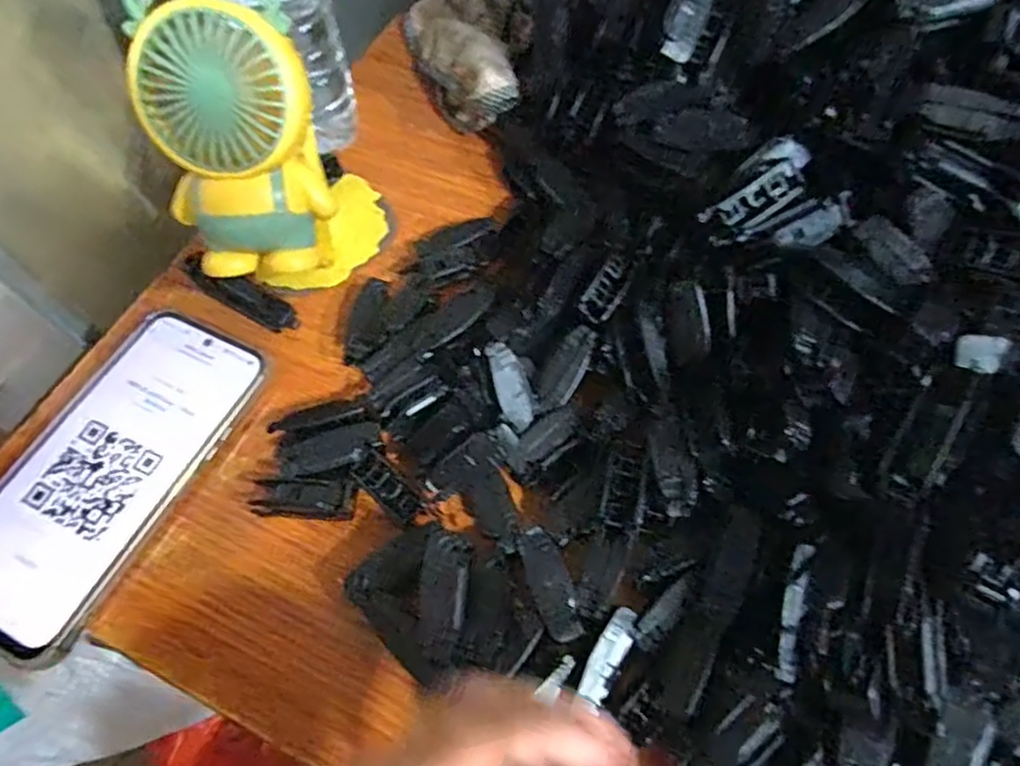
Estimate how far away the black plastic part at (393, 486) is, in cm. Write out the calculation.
Opposite edges: (358, 455), (415, 519)
Actual size ≈ 4.0 cm
Apparent size = √((415 - 358)² + (519 - 455)²) = 86 px
Focal length ≈ 640 px
Depth = focal length × actual size / apparent size = 640 × 4.0 / 86 = 29.8 cm
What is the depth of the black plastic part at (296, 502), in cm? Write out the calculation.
Opposite edges: (249, 499), (355, 499)
Actual size ≈ 5.0 cm
Apparent size = 355 - 249 = 106 px
Depth = focal length × actual size / apparent size = 640 × 5.0 / 106 = 30.2 cm
